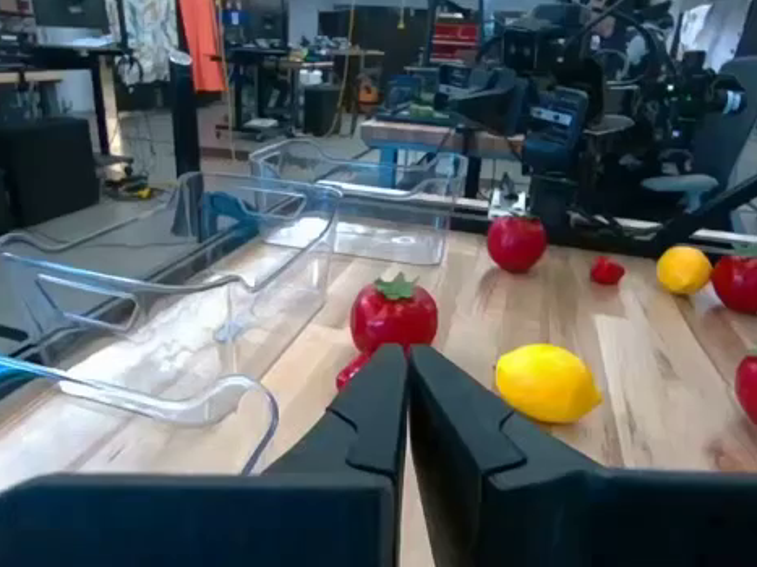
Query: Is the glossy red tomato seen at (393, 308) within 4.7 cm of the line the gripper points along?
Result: No.
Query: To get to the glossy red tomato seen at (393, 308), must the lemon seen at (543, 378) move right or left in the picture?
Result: Left.
